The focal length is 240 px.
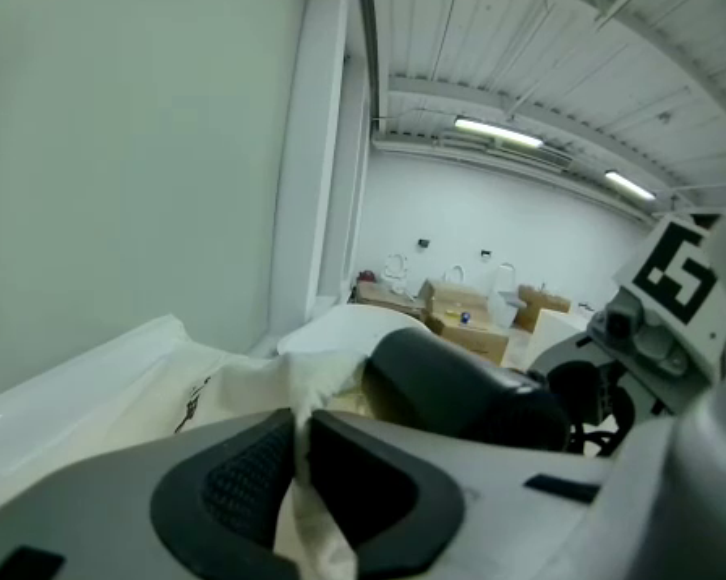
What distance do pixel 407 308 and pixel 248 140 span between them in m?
1.524

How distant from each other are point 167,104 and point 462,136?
14.668 ft

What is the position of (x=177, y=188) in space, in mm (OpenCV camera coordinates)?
(-376, -220, 394)

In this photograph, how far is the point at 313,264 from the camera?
1.174 meters

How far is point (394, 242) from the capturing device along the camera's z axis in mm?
4451

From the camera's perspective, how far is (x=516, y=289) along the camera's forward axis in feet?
14.837

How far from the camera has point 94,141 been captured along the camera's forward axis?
0.187 metres

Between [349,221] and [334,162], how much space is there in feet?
1.725

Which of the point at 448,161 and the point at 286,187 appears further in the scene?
the point at 448,161

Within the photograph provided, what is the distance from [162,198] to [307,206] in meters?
0.739

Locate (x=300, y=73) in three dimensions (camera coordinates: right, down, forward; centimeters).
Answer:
(-23.7, -103.9, 91.9)

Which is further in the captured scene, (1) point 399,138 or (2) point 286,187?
(1) point 399,138

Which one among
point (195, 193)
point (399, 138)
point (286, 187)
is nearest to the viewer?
point (195, 193)

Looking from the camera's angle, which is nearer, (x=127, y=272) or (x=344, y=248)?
(x=127, y=272)

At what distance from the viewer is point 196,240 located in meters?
0.492

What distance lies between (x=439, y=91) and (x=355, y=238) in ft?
6.836

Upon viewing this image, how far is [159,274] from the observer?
0.383 m

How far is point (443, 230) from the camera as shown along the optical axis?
14.437 ft

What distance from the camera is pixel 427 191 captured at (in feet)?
14.034

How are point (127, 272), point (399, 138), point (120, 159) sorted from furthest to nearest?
1. point (399, 138)
2. point (127, 272)
3. point (120, 159)

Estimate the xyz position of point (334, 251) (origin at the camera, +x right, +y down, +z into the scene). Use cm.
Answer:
(-24.3, -33.7, 213.9)

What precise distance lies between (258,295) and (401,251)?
3.766m

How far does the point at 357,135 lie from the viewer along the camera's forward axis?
193.7cm
